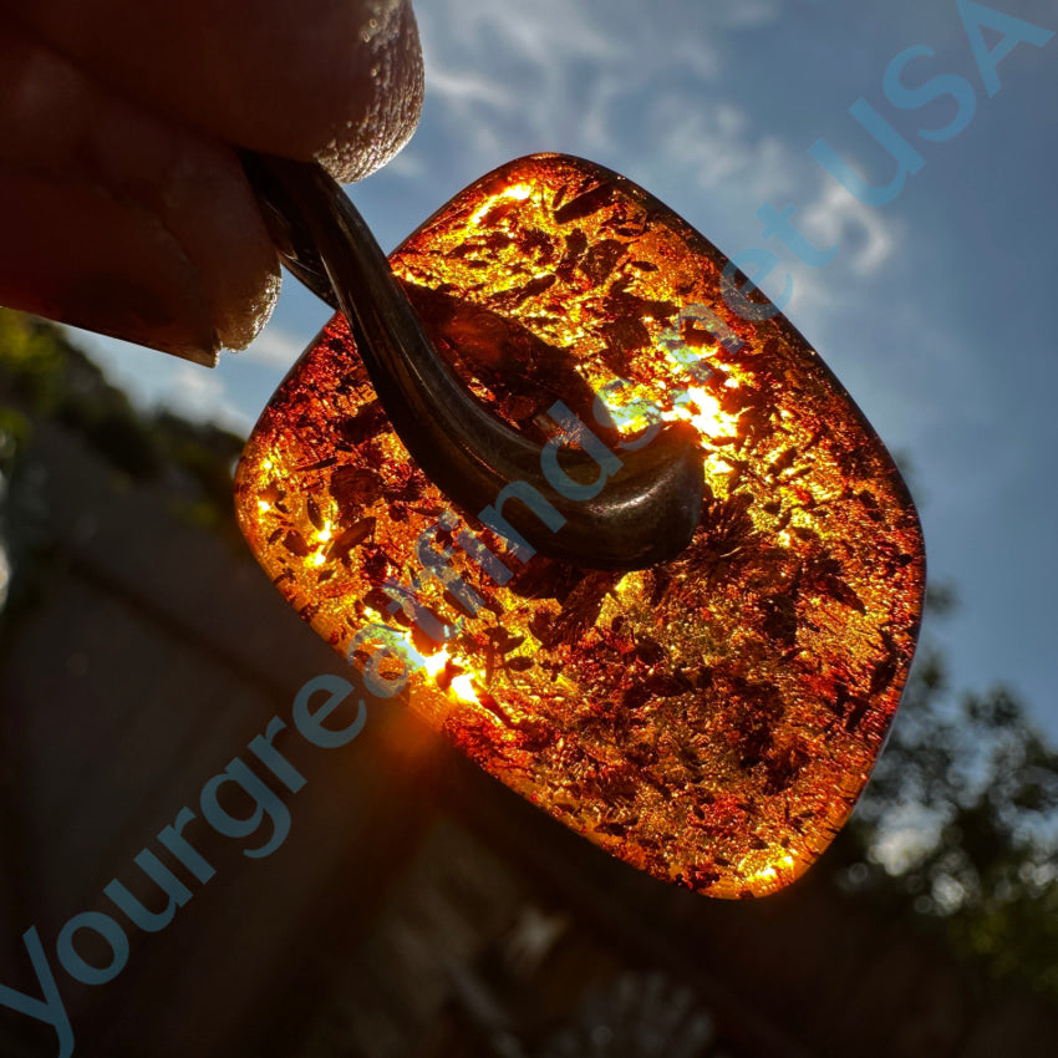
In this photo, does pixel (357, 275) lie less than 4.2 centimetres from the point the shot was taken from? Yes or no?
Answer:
No
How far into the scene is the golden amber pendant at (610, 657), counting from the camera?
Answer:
9 centimetres
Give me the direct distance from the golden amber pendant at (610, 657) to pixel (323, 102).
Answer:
4 centimetres
